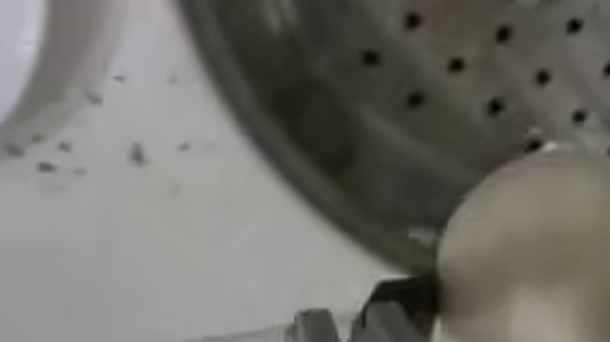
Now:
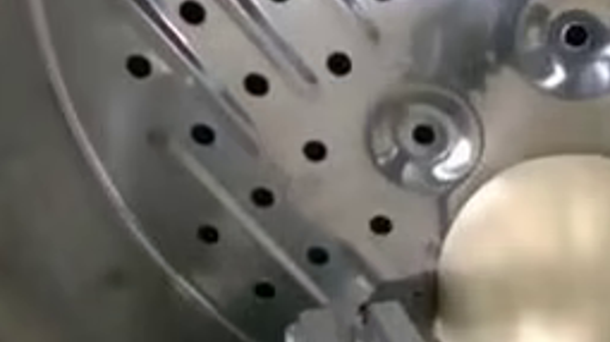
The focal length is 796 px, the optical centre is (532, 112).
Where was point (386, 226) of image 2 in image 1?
[507, 33]
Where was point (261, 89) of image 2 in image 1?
out of view
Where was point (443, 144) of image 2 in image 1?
out of view
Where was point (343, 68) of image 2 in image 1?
out of view
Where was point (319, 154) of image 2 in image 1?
out of view
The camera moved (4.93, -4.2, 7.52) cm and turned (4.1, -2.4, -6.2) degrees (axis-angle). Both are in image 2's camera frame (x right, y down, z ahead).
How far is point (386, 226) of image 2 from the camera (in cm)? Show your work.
In image 1: (507, 33)
Lens distortion: small
Without the rotation = (507, 33) rotated by (-4.1, 2.4, 6.2) degrees = (546, 90)
Parallax in x = 546 - 386 = 160 px
Pixels from centre = 546 - 532 = 14 px
Depth = (focal length * move right - pixels from centre * move ahead) / parallax = (796 * 4.93 - 14 * 7.52) / 160 = (3924.28 - 105.28) / 160 = 3819 / 160 = 23.9 cm
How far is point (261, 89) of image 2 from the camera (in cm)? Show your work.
In image 1: out of view, so can't triangulate
Estimated depth ≈ 21.8 cm
